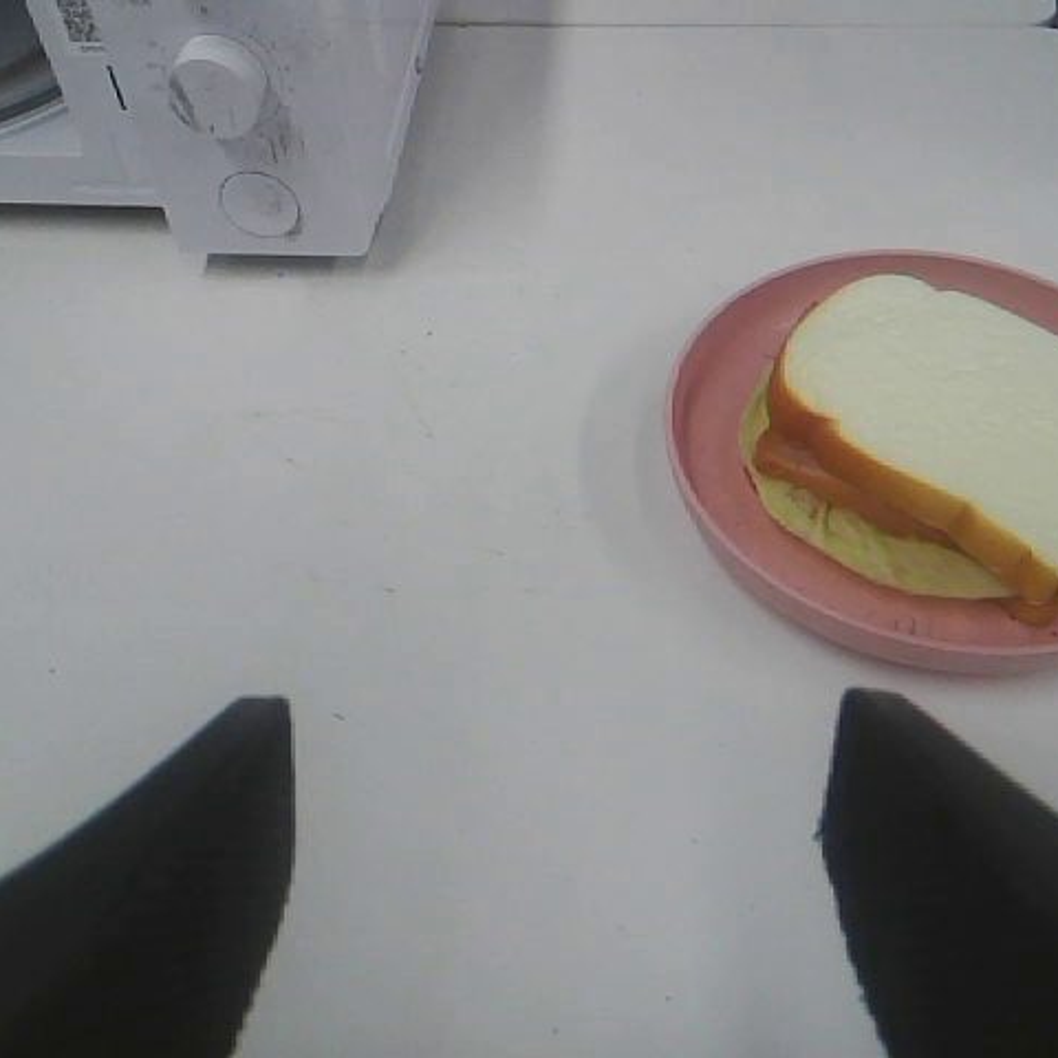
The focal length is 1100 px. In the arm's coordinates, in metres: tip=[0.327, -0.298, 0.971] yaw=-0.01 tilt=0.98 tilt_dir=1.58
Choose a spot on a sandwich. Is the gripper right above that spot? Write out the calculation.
Sandwich: pixel (970, 430)
Spot straight below the gripper: below the image
Gap right in the image ≈ 0.144 m
Gap up in the image ≈ 0.197 m
Image right, in the arm's axes = (cos(yaw), sin(yaw)) = (cos(-0.01), sin(-0.01)) = (1.000, -0.010)
Image up, in the arm's axes = (-sin(yaw), cos(yaw)) = (0.010, 1.000)
Move = gap right × image right + gap up × image up = 0.144 × (1.000, -0.010) + 0.197 × (0.010, 1.000) = (0.146, 0.196) m
Goal = tip + move = (0.327, -0.298) + (0.146, 0.196) = (0.473, -0.102) m
Distance to move = √(0.146² + 0.196²) = 0.244 m
Lined up (within 0.02 m)? 0.244 ≥ 0.02, so no
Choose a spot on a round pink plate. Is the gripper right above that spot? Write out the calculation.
Round pink plate: pixel (737, 516)
Spot straight below the gripper: below the image
Gap right in the image ≈ 0.067 m
Gap up in the image ≈ 0.192 m
Image right, in the arm's axes = (cos(yaw), sin(yaw)) = (cos(-0.01), sin(-0.01)) = (1.000, -0.010)
Image up, in the arm's axes = (-sin(yaw), cos(yaw)) = (0.010, 1.000)
Move = gap right × image right + gap up × image up = 0.067 × (1.000, -0.010) + 0.192 × (0.010, 1.000) = (0.069, 0.191) m
Goal = tip + move = (0.327, -0.298) + (0.069, 0.191) = (0.396, -0.107) m
Distance to move = √(0.069² + 0.191²) = 0.203 m
Lined up (within 0.02 m)? 0.203 ≥ 0.02, so no
